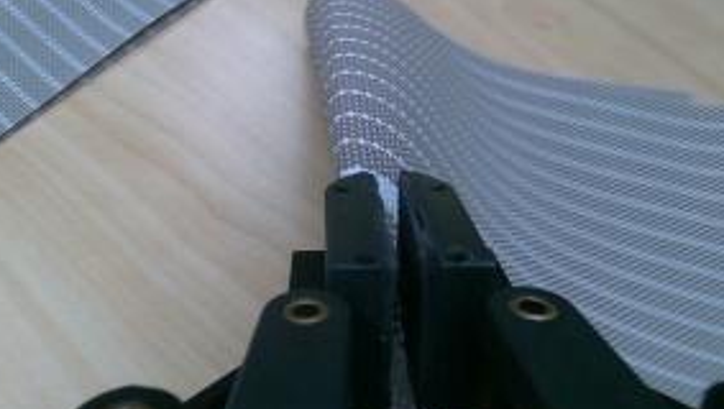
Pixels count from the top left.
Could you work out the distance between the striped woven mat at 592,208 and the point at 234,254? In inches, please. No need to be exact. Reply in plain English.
Measured point to point, the striped woven mat at 592,208 and the point at 234,254 are 6 in apart.

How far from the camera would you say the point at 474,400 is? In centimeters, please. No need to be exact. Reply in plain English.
Seen from the camera, the point at 474,400 lies at a depth of 8 cm.

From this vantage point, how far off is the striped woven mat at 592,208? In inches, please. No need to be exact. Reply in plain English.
The camera sees the striped woven mat at 592,208 at a depth of 10 in.

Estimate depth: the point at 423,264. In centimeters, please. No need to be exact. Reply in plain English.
Looking through the camera, the point at 423,264 is about 8 cm away.

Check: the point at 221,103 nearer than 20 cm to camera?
nope

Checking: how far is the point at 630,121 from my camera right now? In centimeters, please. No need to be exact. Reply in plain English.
Relative to the camera, the point at 630,121 sits at a depth of 27 cm.

